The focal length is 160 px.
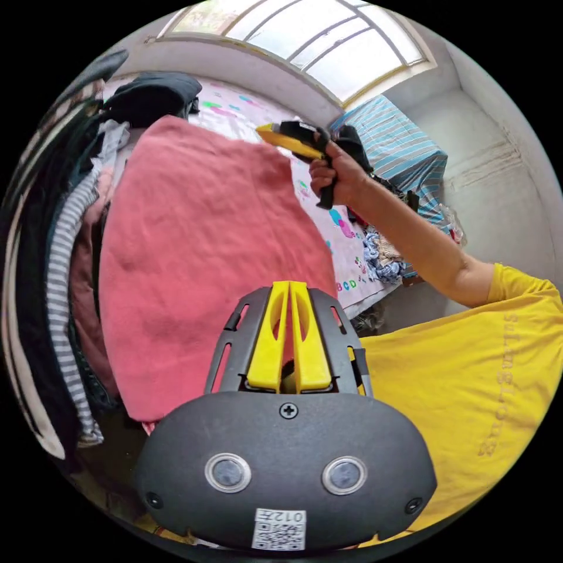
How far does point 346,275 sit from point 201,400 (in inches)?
31.62

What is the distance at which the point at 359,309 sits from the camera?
2.500ft

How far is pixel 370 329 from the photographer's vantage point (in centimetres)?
197.9

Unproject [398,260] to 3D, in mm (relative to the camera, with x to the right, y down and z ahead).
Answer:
(893, -205, 1095)

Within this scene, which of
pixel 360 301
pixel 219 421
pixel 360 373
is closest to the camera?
pixel 219 421

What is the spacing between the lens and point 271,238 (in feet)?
0.669

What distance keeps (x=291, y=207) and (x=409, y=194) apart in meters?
1.527

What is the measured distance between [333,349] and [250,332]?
0.042 meters

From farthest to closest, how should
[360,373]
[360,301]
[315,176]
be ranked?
[360,301] > [315,176] > [360,373]

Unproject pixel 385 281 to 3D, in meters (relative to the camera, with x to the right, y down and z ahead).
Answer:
(0.742, -0.034, 1.079)

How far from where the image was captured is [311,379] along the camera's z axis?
0.062 metres

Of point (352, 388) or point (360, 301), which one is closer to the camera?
point (352, 388)

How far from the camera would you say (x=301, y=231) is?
233mm

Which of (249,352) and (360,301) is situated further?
(360,301)

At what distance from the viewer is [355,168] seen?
0.218m

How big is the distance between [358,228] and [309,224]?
1024 millimetres

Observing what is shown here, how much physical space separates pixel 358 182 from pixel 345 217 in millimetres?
869

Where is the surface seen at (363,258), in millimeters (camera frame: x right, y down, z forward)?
(520, -182, 991)

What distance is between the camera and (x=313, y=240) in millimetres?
241

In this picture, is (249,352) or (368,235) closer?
(249,352)

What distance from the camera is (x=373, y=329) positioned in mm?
1967

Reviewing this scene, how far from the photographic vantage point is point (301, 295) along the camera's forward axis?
10.9cm
